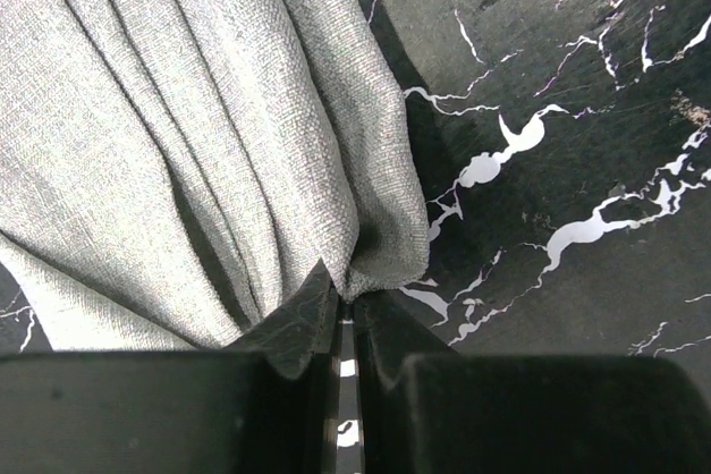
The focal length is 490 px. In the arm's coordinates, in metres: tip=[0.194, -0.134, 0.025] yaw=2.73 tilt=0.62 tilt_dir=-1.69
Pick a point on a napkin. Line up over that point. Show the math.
Napkin: pixel (167, 134)
Where the gripper would land: (356, 248)
Gap right in the image ≈ -0.061 m
Gap up in the image ≈ 0.037 m
Image right, in the arm's axes = (cos(yaw), sin(yaw)) = (cos(2.73), sin(2.73)) = (-0.916, 0.400)
Image up, in the arm's axes = (-sin(yaw), cos(yaw)) = (-0.400, -0.916)
Move = gap right × image right + gap up × image up = -0.061 × (-0.916, 0.400) + 0.037 × (-0.400, -0.916) = (0.041, -0.058) m
New position = tip + move = (0.194, -0.134) + (0.041, -0.058) = (0.235, -0.192) m
Distance to move = √(0.041² + (-0.058)²) = 0.071 m
Already lined up (within 0.02 m)? 0.071 ≥ 0.02, so no
